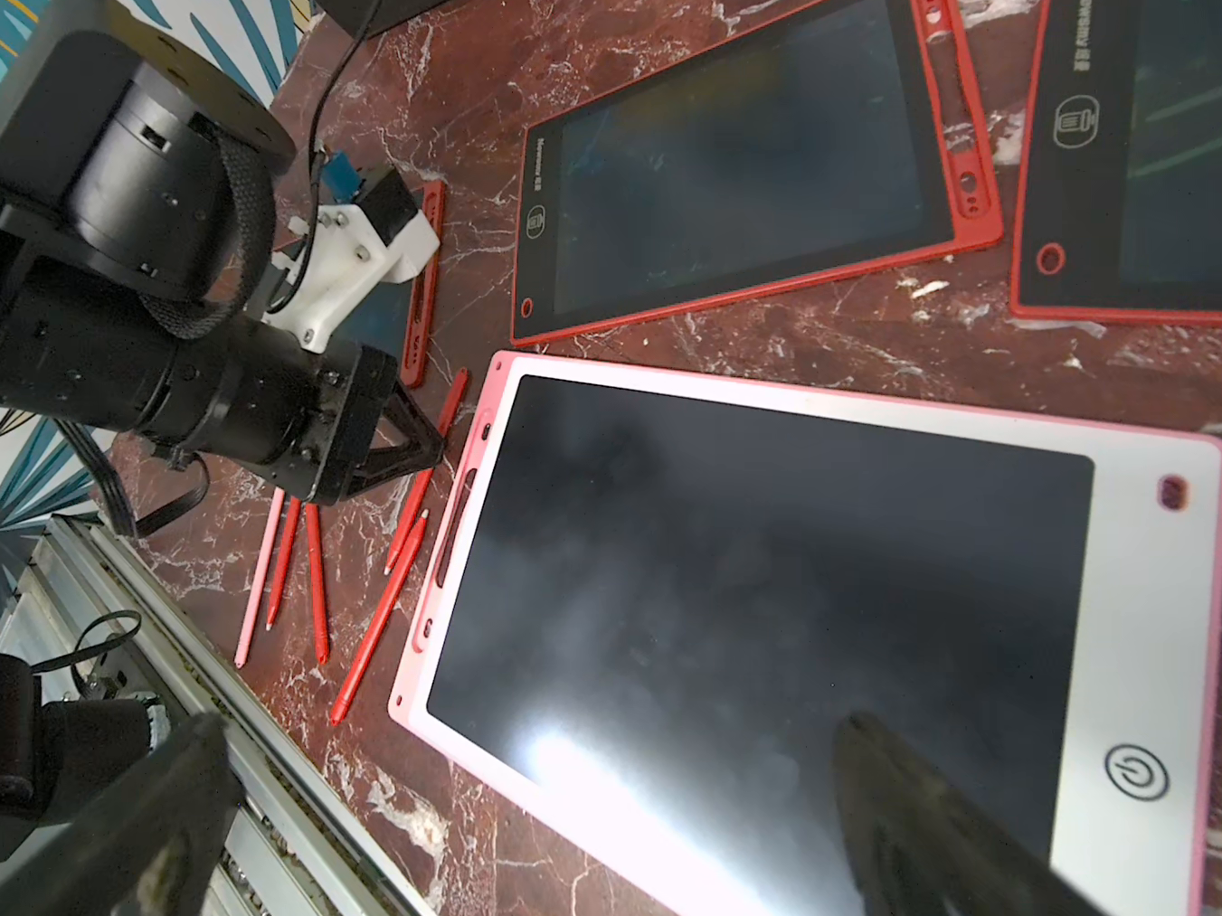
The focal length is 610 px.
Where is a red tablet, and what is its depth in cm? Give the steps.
Pixel: (790, 161)
Edges: (521, 196), (978, 94)
Size in pixels = sqrt((978 - 521)^2 + (196 - 94)^2) = 468 px
Real size: about 22.4 cm
Distance from the camera = focal length * real size / size in pixels = 610 * 22.4 / 468 = 29.2 cm
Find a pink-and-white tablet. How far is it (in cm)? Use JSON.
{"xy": [724, 560], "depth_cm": 24.6}
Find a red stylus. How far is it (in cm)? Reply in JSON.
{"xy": [417, 533], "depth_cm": 34.0}
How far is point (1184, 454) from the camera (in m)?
0.184
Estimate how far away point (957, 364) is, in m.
0.226
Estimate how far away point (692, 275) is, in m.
0.294
